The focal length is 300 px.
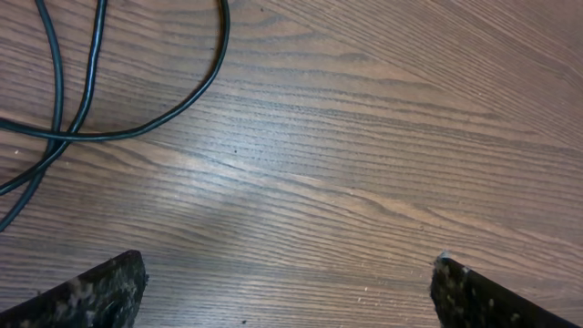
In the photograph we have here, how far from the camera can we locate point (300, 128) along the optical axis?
0.239 metres

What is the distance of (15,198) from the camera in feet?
0.560

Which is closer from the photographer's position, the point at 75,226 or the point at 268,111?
the point at 75,226

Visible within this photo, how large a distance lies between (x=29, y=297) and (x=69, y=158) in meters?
0.085

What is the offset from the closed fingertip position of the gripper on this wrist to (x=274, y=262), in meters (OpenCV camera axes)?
(-0.013, 0.043, 0.136)

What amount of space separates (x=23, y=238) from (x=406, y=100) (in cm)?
30.7

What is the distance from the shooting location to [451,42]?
0.303 meters

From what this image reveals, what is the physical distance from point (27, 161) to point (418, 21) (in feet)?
1.088

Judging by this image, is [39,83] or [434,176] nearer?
[39,83]

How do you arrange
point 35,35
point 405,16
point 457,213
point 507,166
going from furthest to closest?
point 507,166 → point 457,213 → point 405,16 → point 35,35

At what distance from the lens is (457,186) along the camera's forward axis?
0.308 metres

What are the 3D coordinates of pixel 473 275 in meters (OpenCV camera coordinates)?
(0.048, 0.029, 0.077)

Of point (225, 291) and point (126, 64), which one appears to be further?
point (225, 291)

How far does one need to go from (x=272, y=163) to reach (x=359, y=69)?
0.378 ft

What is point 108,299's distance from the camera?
0.077m

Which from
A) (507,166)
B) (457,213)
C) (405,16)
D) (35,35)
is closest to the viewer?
(35,35)

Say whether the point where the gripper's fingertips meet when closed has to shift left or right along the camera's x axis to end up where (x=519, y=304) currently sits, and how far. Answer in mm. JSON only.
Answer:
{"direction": "right", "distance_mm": 50}

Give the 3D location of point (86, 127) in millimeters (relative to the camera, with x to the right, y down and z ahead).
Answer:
(-129, -24, 183)

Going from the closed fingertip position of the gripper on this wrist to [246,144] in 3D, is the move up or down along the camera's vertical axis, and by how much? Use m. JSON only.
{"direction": "up", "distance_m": 0.049}

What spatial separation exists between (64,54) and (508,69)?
424 millimetres

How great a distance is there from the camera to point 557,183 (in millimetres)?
376

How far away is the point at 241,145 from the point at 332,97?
8.8 centimetres

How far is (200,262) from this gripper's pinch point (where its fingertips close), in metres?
0.137

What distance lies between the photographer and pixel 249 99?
0.223m

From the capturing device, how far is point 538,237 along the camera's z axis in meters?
0.361

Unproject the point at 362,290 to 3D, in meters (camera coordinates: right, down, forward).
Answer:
(0.062, 0.112, 0.263)

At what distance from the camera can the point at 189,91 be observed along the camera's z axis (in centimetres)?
20.7
